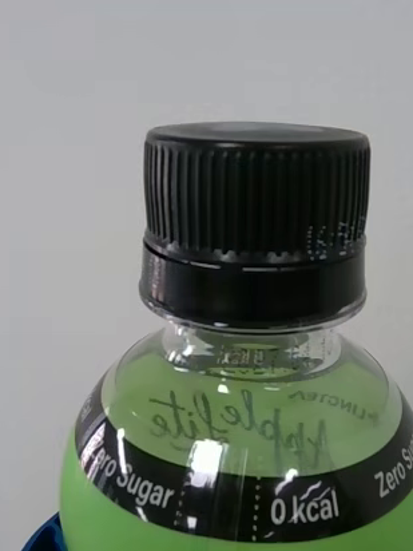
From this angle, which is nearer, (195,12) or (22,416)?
(195,12)

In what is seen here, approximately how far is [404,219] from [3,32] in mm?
212

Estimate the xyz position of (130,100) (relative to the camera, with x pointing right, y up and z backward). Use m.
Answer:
(-0.034, 0.077, -0.243)

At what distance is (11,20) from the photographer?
10.46 inches

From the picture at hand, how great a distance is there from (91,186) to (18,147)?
0.051 metres

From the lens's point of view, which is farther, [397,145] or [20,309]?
[20,309]

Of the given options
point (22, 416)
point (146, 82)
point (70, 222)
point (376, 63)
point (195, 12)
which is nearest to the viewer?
point (376, 63)

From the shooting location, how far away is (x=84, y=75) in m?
0.252

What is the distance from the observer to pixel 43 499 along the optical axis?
40.7 cm

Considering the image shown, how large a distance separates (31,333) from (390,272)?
0.746 feet

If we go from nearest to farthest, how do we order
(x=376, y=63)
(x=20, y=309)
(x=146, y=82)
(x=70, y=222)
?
(x=376, y=63), (x=146, y=82), (x=70, y=222), (x=20, y=309)

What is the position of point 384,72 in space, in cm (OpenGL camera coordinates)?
(6.1, 6.9, -18.1)

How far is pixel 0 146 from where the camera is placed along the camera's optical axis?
29.4 cm

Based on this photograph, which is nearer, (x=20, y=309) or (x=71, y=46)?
(x=71, y=46)

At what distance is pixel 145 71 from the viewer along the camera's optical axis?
0.767 feet

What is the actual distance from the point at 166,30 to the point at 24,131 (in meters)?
0.101

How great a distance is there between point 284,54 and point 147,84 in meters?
0.065

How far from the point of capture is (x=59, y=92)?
0.262m

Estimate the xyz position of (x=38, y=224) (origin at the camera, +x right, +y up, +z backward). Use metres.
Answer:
(-0.092, 0.028, -0.298)

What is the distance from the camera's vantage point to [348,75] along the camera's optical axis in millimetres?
188

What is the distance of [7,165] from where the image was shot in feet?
0.972

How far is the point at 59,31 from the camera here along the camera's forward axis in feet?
0.829

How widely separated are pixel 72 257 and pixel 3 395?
0.143 m
